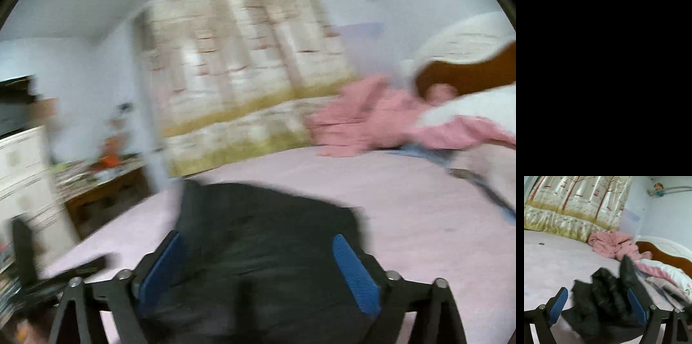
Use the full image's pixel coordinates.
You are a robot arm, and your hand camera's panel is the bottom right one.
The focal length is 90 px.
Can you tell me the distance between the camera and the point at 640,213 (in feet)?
5.211

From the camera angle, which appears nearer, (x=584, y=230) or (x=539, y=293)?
(x=539, y=293)

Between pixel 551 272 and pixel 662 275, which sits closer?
pixel 551 272

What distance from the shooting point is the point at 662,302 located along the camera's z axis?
0.529 meters

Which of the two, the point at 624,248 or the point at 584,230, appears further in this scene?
the point at 584,230

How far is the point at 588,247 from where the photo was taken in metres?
1.200

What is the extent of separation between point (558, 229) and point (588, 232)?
1.476 feet

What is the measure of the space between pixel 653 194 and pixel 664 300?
203.3 centimetres

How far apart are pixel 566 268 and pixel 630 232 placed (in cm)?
145.3

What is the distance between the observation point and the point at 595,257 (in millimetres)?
943

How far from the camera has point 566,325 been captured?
18.9 cm

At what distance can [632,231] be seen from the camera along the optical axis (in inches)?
65.53

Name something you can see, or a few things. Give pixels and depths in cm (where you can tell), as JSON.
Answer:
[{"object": "pink bed sheet", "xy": [524, 267], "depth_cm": 29.8}, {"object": "crumpled pink garment", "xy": [610, 243], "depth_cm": 119.7}, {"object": "small dark ring", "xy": [542, 243]}, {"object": "wooden headboard", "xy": [672, 255], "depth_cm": 99.9}, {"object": "black padded jacket", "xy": [602, 319]}, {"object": "tree-print curtain", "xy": [576, 200], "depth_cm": 106.1}]

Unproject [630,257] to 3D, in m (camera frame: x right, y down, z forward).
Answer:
(0.260, -0.026, 1.017)

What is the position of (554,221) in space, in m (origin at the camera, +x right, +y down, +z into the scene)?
(-0.759, -0.575, 1.069)

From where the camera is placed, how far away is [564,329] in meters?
0.175

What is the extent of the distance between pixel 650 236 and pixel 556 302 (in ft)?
5.361

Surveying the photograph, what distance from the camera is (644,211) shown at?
1598 millimetres
